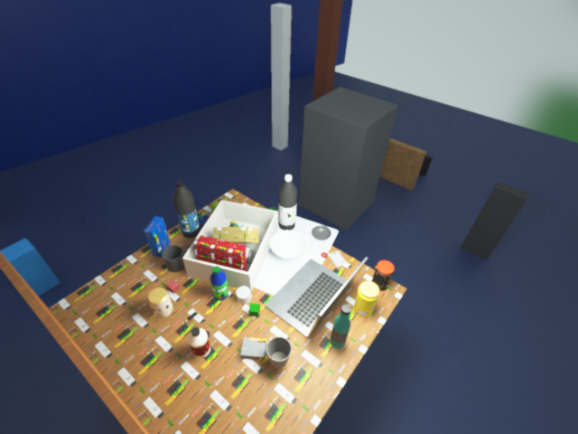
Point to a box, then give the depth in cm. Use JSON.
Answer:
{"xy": [157, 236], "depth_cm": 150.0}

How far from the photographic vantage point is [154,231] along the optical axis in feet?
4.83

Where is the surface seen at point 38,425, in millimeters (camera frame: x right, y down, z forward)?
(-1367, 1135, 1818)

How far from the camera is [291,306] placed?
137.5cm

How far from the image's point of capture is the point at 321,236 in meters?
1.68

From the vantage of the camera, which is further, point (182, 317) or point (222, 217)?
point (222, 217)

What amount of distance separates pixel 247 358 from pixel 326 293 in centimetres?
42.1

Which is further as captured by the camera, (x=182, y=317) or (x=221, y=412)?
(x=182, y=317)

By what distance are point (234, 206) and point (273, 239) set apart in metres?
0.27

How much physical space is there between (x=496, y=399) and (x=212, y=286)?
184.6 cm

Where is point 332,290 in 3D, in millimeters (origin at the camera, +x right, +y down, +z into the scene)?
(189, 317, 1436)

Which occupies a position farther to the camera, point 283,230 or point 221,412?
point 283,230

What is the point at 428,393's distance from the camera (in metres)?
1.99

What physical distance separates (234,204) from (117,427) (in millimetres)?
1385

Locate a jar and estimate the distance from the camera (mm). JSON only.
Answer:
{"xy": [383, 275], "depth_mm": 1382}

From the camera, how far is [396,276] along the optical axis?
2.62 metres

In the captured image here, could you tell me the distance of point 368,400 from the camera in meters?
1.96

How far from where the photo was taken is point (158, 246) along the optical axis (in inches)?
59.94

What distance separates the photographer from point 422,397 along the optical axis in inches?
77.72
